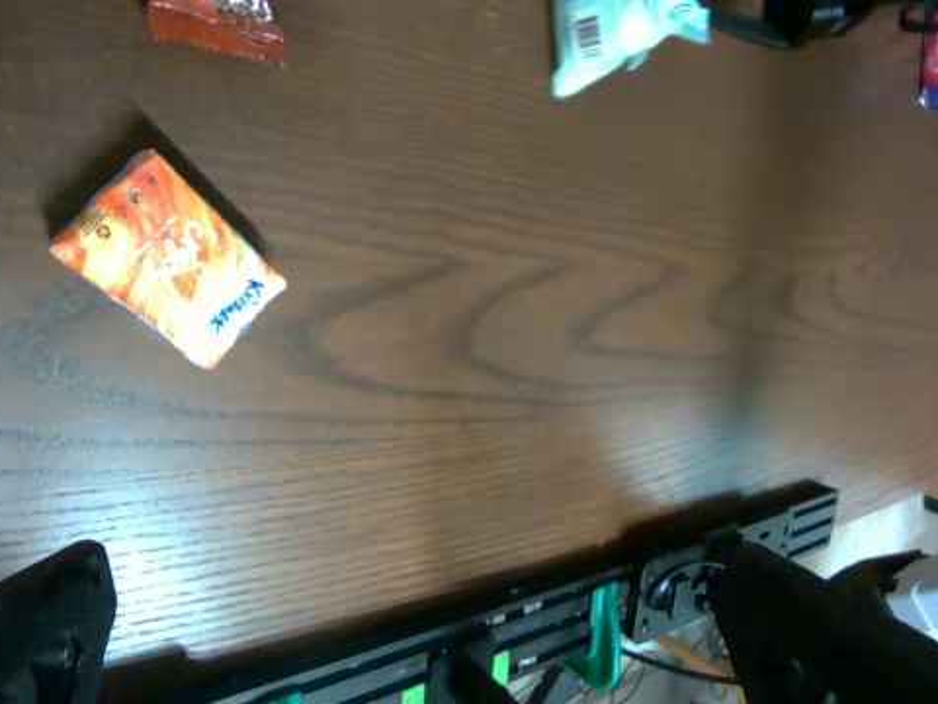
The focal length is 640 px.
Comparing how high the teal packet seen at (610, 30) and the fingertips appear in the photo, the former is higher.
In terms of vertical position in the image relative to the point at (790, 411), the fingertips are further down.
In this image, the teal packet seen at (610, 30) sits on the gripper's right.
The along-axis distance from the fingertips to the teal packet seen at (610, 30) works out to 31.9 centimeters.
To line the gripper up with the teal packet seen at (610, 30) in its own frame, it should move 10.9 centimeters right and 7.9 centimeters up.
